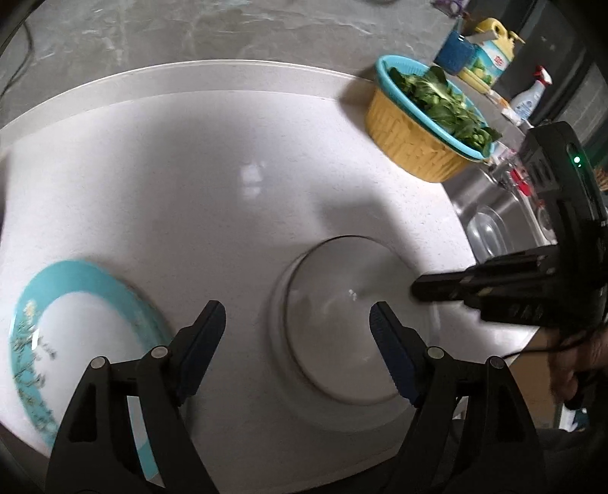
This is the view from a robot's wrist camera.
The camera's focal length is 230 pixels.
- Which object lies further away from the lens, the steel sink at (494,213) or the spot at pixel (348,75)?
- The steel sink at (494,213)
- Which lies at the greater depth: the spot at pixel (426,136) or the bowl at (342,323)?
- The spot at pixel (426,136)
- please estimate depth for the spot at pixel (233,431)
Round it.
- 6 inches
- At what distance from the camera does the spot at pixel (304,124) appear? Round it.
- 13 inches
